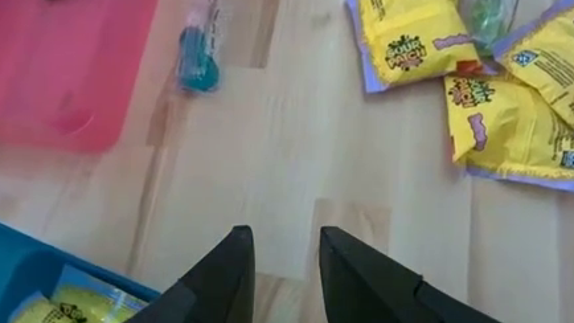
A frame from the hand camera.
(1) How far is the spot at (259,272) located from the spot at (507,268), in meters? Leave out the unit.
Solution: 0.134
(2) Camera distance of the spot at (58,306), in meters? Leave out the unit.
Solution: 0.218
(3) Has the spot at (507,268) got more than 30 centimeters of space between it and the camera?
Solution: No.
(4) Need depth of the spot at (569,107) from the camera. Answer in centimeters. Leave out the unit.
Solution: 25.2
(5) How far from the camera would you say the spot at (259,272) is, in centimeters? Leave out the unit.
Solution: 23.9
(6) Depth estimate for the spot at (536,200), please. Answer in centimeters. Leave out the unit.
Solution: 25.2
